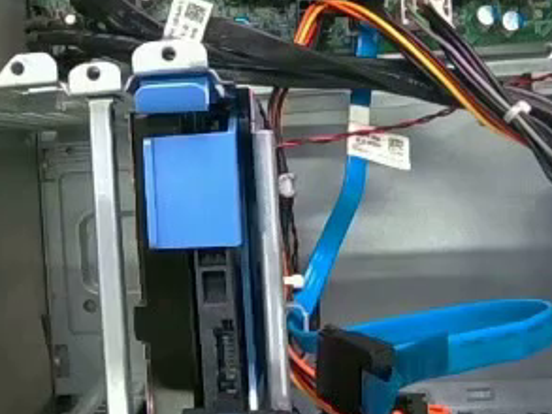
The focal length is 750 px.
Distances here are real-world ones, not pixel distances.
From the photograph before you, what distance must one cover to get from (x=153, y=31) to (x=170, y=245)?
0.328 feet

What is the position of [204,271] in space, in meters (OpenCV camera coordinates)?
(-0.017, 0.015, 0.178)

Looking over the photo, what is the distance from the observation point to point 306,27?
0.886ft

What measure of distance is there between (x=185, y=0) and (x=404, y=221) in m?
0.148

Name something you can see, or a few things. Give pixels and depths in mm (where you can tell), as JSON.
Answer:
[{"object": "disk", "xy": [193, 196], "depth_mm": 171}, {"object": "blue data cable", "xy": [434, 337]}]

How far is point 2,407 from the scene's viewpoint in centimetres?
25.3

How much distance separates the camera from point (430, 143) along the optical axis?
0.330 m

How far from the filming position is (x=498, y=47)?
31.0 centimetres

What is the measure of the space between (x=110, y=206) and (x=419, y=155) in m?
0.187

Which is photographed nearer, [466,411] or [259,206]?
[259,206]

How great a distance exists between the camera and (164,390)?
0.589 feet

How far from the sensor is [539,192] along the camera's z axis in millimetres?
332

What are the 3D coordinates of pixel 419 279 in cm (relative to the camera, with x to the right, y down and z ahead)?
(6.1, 3.1, 33.4)

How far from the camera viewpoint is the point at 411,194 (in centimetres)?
33.2

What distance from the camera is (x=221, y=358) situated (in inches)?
7.07

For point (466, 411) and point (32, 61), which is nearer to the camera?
point (32, 61)

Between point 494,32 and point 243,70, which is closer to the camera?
point 243,70

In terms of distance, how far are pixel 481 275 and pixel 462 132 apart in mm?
62
